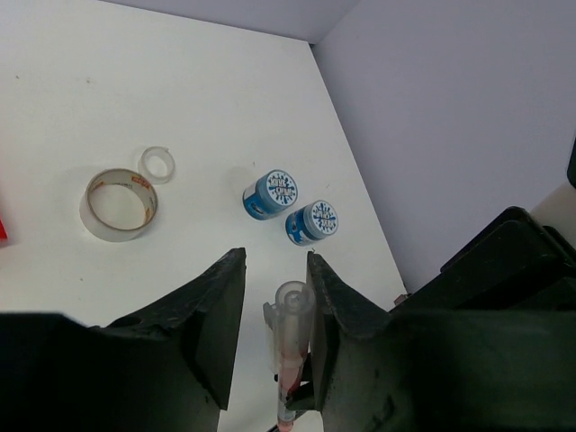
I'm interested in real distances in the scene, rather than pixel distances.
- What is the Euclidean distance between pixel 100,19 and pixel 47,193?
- Somewhere around 29.9 cm.
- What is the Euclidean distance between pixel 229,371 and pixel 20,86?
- Estimated: 50.4 cm.
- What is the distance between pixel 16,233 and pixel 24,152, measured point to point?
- About 10.1 cm.
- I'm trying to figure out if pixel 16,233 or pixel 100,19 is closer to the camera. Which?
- Pixel 16,233 is closer.
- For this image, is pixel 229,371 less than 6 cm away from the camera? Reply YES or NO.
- NO
